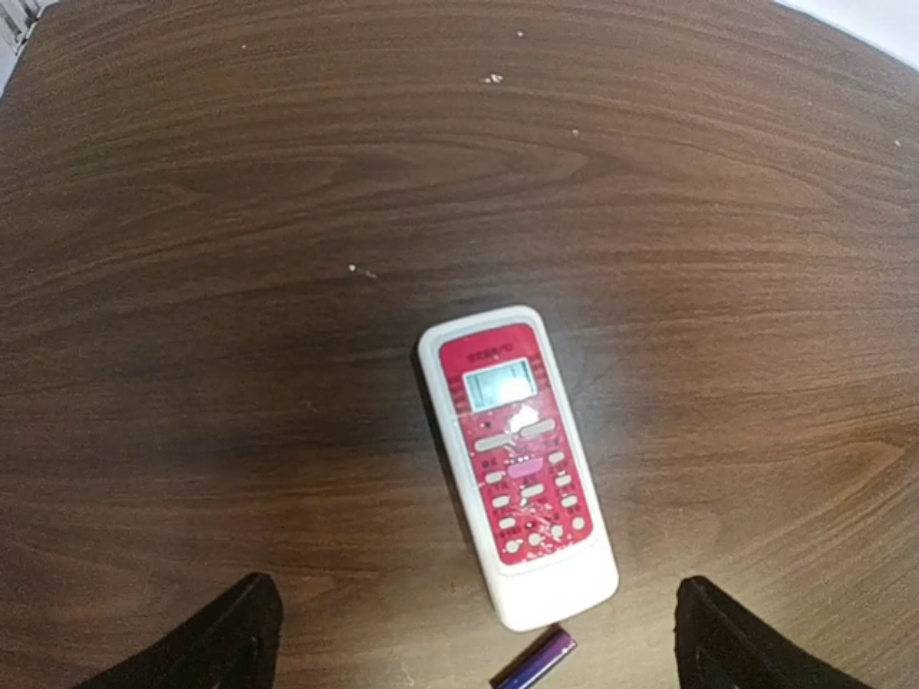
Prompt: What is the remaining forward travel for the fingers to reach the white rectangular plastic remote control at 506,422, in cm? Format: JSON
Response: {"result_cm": 10.1}

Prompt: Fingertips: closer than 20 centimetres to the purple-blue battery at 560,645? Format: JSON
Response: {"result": true}

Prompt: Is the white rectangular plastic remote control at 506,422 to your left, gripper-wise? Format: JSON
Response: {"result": false}

